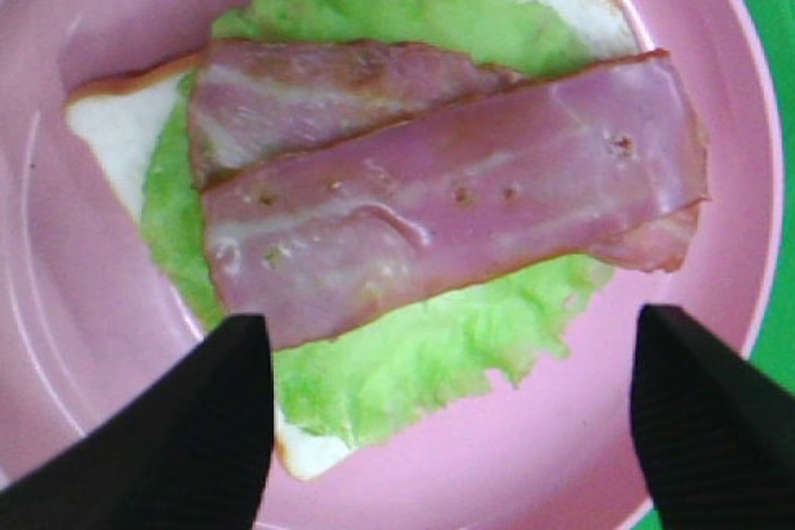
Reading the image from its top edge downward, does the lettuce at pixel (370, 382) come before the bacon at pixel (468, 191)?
no
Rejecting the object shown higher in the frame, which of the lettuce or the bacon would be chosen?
the lettuce
